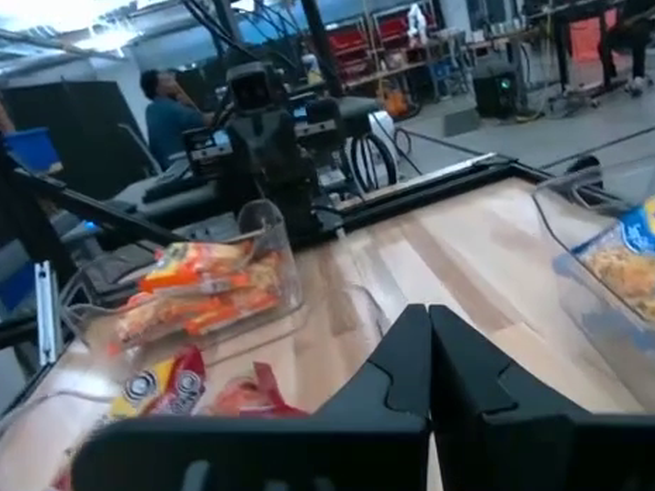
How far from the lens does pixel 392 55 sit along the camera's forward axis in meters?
5.343

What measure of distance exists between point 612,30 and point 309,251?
18.161 ft

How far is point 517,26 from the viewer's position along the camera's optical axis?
16.500ft

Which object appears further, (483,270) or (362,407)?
(483,270)

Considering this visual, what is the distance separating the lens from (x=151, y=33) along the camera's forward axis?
4801 millimetres

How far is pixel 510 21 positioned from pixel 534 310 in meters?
5.668

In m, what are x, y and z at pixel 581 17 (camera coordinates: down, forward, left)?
(-2.547, 4.730, -2.812)

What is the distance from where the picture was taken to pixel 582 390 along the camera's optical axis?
307 millimetres

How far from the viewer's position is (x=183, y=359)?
331 millimetres

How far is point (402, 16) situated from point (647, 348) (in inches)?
224.50

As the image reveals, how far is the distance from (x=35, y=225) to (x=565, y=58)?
5751 mm

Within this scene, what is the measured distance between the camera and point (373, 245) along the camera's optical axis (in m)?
0.682

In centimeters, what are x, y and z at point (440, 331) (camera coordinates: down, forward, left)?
(1.7, 8.7, -2.2)

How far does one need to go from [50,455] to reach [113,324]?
0.156 meters

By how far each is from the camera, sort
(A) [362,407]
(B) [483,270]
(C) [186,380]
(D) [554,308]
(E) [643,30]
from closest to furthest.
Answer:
(A) [362,407], (C) [186,380], (D) [554,308], (B) [483,270], (E) [643,30]

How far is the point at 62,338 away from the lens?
0.722 m

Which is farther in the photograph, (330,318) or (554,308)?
(330,318)

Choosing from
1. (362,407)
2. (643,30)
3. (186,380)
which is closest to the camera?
(362,407)

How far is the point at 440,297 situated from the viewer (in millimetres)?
487

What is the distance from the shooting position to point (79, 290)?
595 millimetres

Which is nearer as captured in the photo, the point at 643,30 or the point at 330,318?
the point at 330,318

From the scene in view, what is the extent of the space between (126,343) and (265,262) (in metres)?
0.188

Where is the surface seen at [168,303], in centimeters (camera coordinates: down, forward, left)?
(6.8, 56.2, 18.3)
